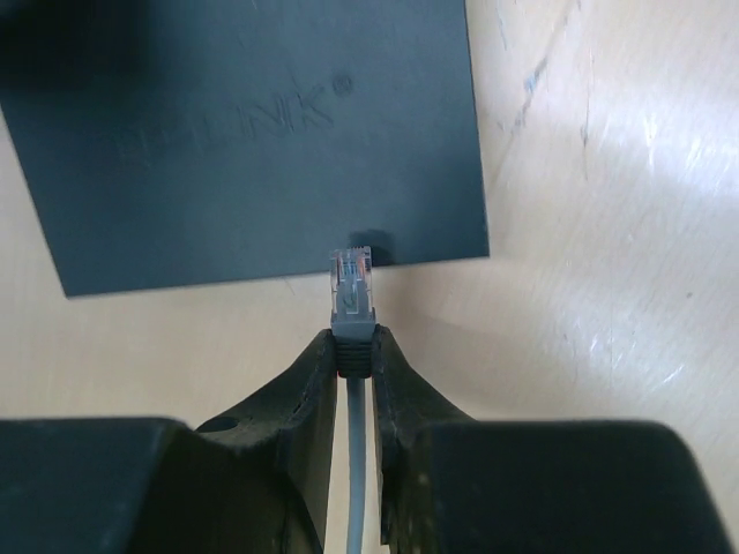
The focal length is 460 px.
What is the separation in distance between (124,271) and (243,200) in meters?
0.06

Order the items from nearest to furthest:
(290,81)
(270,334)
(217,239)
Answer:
1. (290,81)
2. (217,239)
3. (270,334)

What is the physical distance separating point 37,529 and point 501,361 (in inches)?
6.08

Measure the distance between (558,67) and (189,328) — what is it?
0.17 m

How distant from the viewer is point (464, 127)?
0.12 m

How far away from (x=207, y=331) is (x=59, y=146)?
86 millimetres

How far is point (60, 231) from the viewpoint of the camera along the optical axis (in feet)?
0.54

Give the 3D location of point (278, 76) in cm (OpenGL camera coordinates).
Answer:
(-2.7, 5.9, -13.1)

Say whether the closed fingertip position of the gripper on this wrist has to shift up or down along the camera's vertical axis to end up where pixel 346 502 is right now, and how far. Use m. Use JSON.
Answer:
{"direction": "down", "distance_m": 0.080}

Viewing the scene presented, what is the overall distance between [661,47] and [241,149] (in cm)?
12.6

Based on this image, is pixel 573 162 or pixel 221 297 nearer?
pixel 573 162

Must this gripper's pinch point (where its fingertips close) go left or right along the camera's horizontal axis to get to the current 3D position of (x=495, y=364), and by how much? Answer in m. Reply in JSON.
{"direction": "right", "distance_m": 0.051}

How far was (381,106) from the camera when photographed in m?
0.13

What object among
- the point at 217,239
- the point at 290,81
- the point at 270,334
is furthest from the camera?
the point at 270,334

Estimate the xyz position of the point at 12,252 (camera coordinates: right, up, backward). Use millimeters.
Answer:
(-164, 13, -205)

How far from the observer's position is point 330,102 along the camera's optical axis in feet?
0.42

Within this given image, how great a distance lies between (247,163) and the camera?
140 mm

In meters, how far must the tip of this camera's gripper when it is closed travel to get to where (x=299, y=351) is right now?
0.04

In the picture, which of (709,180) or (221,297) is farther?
(221,297)

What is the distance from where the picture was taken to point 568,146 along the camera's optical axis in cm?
14.1

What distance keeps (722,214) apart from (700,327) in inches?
1.46

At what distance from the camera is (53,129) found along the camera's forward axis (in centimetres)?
15.2

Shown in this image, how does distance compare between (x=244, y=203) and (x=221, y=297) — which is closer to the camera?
(x=244, y=203)

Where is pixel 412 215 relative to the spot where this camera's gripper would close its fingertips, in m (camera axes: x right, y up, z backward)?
(0.017, 0.038, 0.015)

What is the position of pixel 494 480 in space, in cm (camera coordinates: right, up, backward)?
(0.9, -1.4, -3.1)

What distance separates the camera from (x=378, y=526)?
201 millimetres

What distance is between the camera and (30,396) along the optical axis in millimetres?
230
